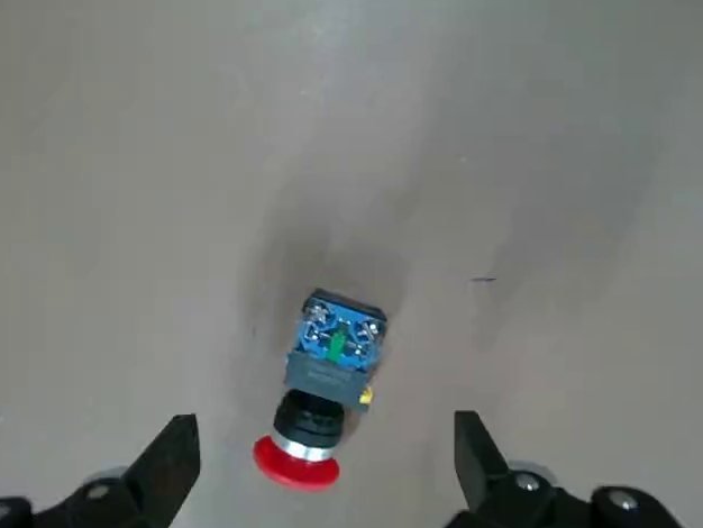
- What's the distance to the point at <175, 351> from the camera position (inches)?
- Approx. 8.2 in.
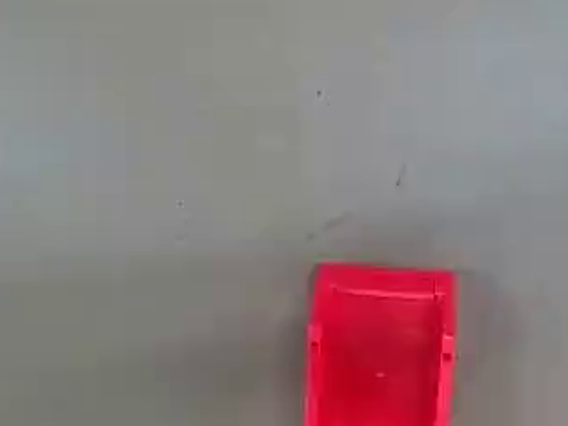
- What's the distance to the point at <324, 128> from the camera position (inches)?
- Approx. 23.4 in.
